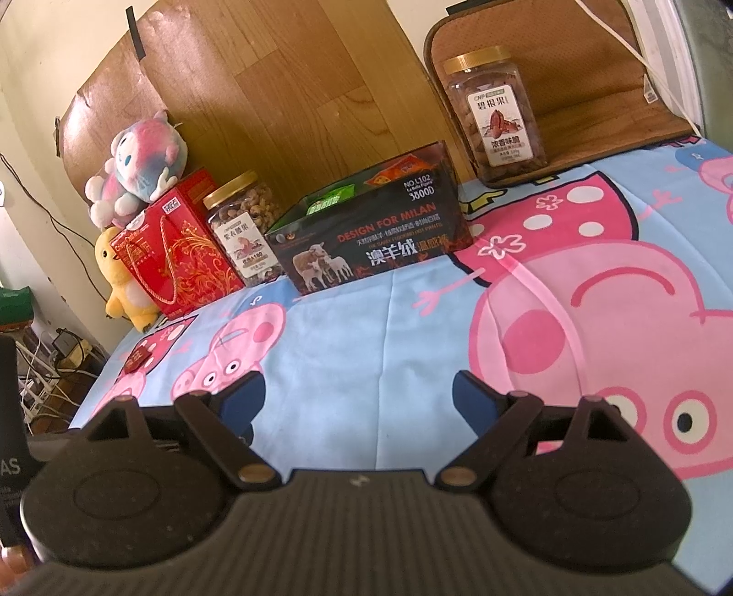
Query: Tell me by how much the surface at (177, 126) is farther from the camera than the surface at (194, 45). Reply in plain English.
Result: Depth difference is 91 millimeters.
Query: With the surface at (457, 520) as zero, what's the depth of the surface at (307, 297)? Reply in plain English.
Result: The gap is 331 millimeters.
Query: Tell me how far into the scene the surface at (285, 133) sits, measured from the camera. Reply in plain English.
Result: 495 millimeters or so.
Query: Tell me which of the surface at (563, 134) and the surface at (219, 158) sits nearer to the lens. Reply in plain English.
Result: Looks like the surface at (563, 134).
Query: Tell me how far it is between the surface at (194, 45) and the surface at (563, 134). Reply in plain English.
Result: Around 591 millimeters.
